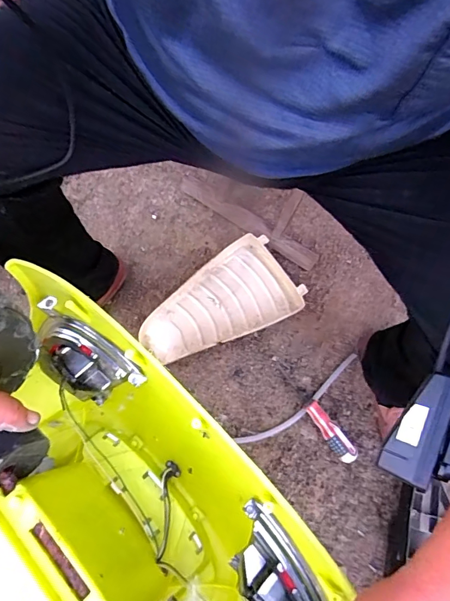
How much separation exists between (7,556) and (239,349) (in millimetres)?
509

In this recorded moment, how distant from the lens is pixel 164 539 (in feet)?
1.394

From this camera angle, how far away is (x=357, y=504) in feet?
2.177

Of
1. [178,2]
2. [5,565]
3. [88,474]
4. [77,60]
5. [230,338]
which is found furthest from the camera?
[230,338]

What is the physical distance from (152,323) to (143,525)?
373 millimetres

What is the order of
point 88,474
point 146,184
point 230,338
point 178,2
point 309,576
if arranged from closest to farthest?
point 178,2 → point 309,576 → point 88,474 → point 230,338 → point 146,184

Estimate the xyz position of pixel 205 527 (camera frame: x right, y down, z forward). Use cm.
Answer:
(-2.2, 25.3, 45.6)

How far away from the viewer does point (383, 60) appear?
8.22 inches

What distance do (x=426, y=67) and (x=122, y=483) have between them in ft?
1.487

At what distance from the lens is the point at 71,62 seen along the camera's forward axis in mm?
396

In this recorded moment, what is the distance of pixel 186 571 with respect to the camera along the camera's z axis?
414 millimetres

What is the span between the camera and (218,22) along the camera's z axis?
0.227 meters

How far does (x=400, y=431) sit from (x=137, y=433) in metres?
0.335

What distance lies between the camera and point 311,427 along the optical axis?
70.6 cm

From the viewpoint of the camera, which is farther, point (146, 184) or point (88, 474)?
point (146, 184)

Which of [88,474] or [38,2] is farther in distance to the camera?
[88,474]

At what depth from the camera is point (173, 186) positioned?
0.876 meters

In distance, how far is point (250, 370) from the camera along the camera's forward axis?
29.39 inches

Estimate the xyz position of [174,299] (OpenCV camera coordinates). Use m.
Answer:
(-0.095, -0.003, 0.768)

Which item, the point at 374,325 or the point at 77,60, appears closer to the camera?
the point at 77,60

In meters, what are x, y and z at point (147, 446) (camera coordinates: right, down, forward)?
(-0.092, 0.175, 0.489)

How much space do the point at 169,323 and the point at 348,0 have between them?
0.606m

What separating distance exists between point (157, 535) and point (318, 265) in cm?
55.6
